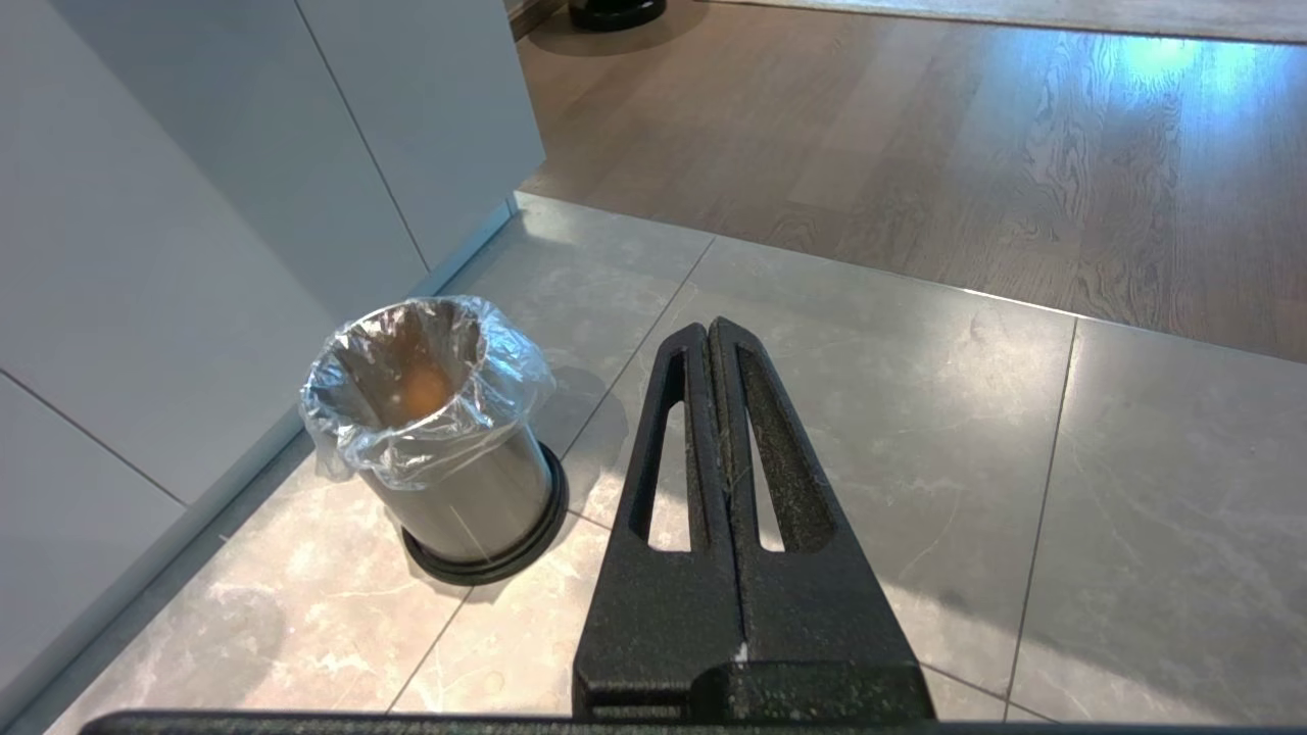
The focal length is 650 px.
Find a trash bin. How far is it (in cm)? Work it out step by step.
Location: (429, 386)
Edge pixels: (342, 327), (557, 531)
Span in pixels = sqrt((557 - 342)^2 + (531 - 327)^2) = 296 px
Real span: about 35.9 cm
Distance from the camera = focal length * real span / span in pixels = 650 * 35.9 / 296 = 78.8 cm
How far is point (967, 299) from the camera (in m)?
1.006
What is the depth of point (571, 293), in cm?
113.7
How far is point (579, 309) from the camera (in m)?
1.109
